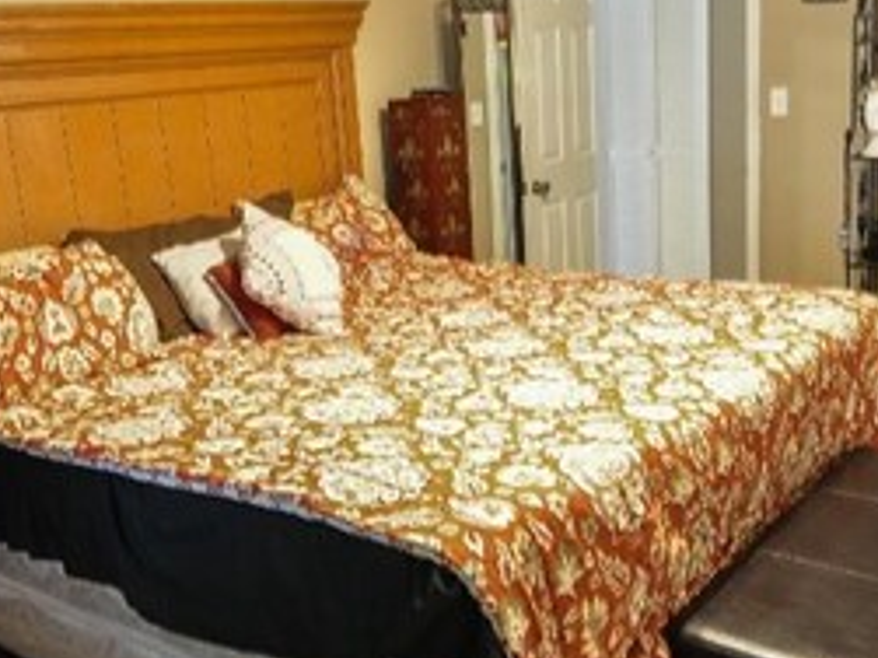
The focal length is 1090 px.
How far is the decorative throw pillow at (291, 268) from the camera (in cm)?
300.0
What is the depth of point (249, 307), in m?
3.01
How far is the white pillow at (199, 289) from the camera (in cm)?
303.9
